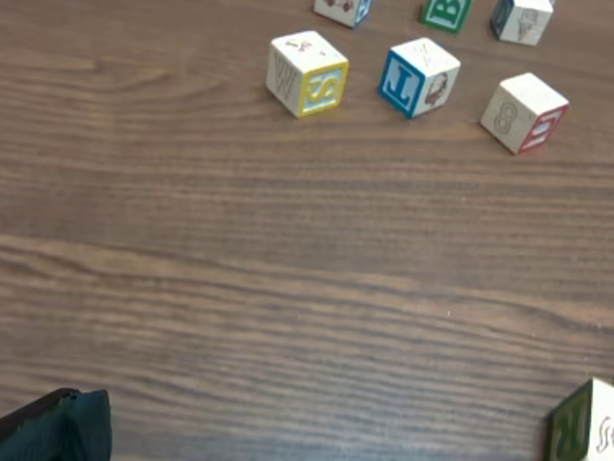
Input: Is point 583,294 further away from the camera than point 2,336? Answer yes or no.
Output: Yes.
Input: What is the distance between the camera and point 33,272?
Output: 20.3 cm.
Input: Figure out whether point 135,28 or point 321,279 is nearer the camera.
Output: Point 321,279.
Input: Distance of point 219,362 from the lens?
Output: 19.0 cm.
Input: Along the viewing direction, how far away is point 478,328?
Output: 21.4 cm.
